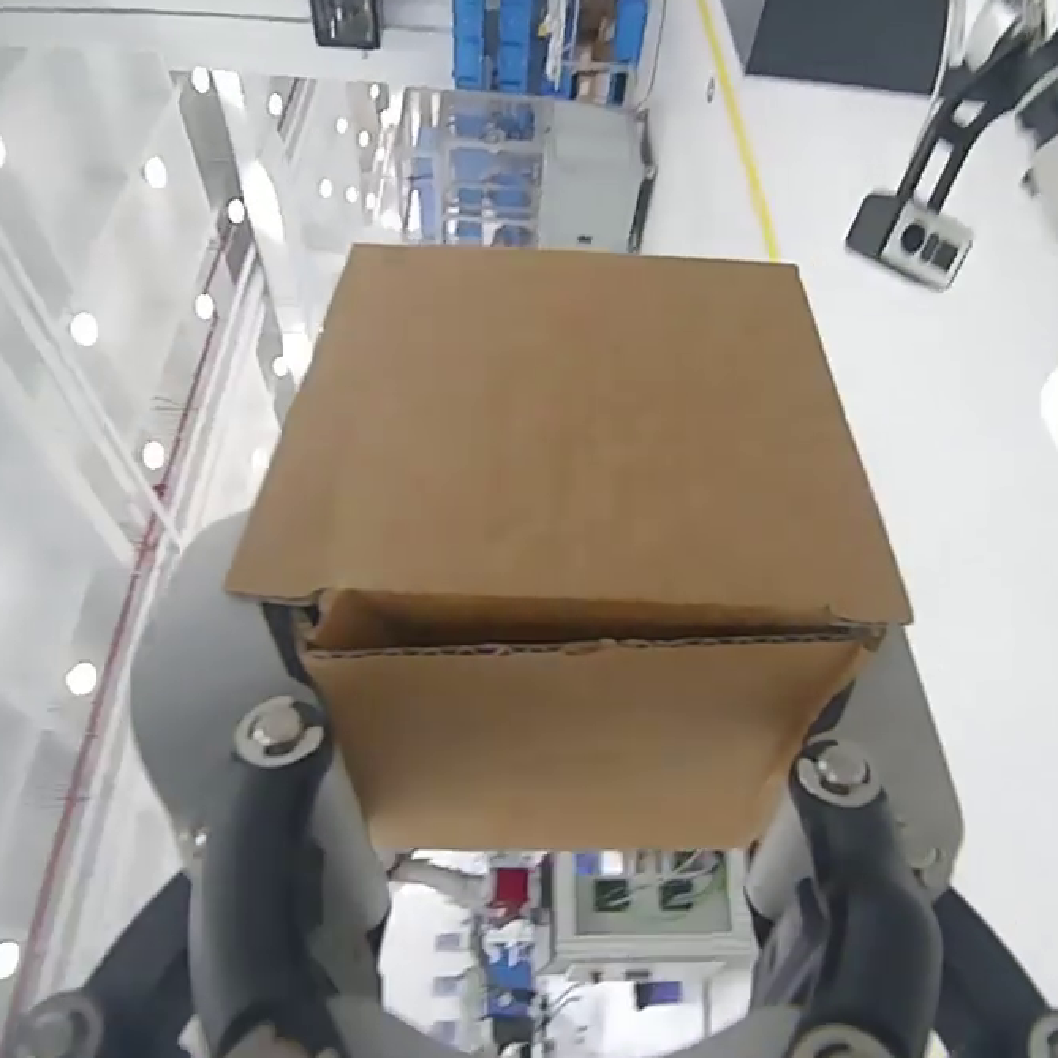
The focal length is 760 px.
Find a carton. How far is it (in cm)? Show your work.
Location: (570, 464)
Opposite edges: (238, 541), (896, 558)
Span in the image = sqrt((896 - 238)^2 + (558 - 541)^2) = 658 px
Real span: about 8.5 cm
Distance from the camera = focal length * real span / span in the image = 760 * 8.5 / 658 = 9.8 cm
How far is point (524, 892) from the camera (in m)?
3.089
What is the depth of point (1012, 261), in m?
1.724
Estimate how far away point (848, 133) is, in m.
2.550
